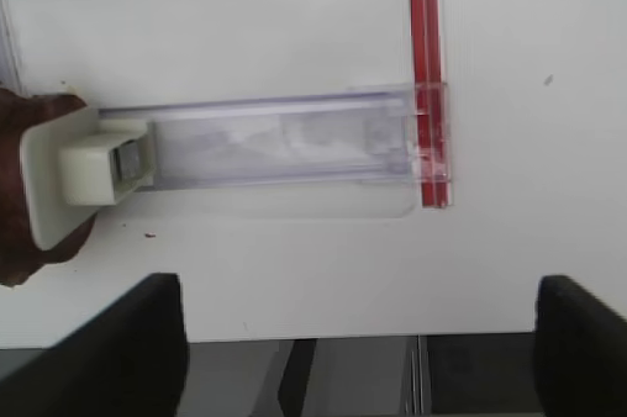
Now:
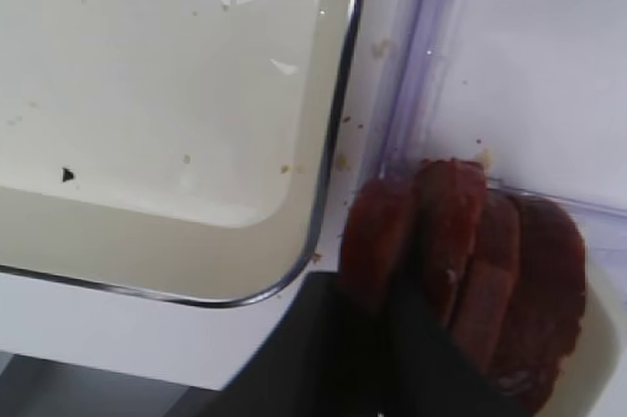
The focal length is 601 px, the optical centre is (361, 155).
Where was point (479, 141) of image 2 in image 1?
[63, 82]
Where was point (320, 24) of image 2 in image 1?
out of view
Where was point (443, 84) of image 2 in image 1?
[18, 47]
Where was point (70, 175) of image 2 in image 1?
out of view
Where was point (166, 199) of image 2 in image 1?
out of view
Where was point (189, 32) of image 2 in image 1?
out of view
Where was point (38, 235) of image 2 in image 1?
out of view
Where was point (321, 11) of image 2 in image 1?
out of view
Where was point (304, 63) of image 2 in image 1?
out of view
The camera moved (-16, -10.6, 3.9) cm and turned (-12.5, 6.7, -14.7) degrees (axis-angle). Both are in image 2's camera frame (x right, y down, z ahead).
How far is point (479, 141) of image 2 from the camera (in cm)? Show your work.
In image 1: (63, 82)
Lens distortion: small
Corrected for the turn = (63, 82) rotated by (12.5, -6.7, 14.7) degrees = (-4, -162)
Shift in x = -4 - 479 = -483 px
Pixels from centre = -4 - 361 = -365 px
Depth = (focal length × move right - pixels from centre × move ahead) / shift = (601 × (-16) - (-365) × 3.9) / (-483) = (-9616 - (-1423.5)) / (-483) = -8192.5 / (-483) = 17.0 cm
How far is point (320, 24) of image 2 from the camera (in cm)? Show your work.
In image 1: out of view, so can't triangulate
Depth ≈ 15.5 cm
